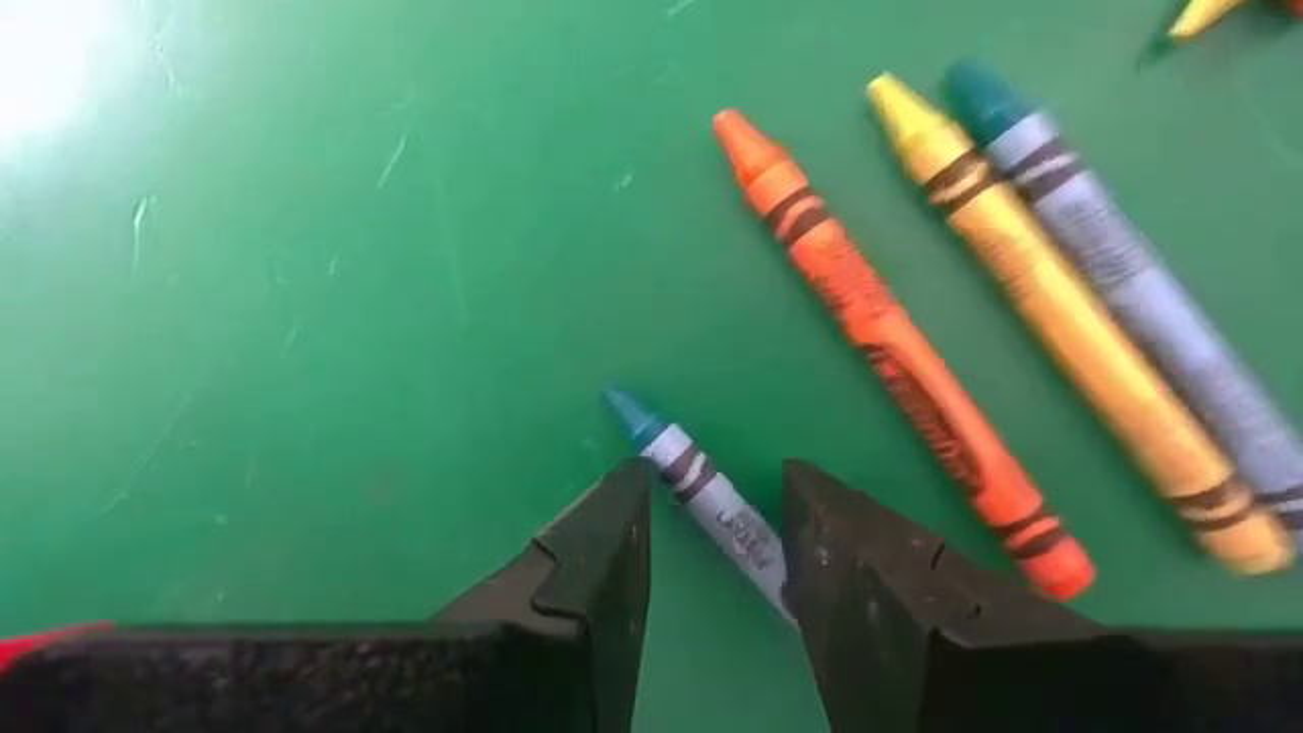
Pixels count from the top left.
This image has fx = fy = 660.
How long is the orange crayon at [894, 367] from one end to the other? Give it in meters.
0.094 meters
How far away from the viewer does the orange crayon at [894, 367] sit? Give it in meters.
0.102 meters
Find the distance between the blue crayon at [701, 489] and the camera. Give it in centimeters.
11.2 centimeters
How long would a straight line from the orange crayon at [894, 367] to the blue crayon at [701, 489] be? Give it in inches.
1.5 inches
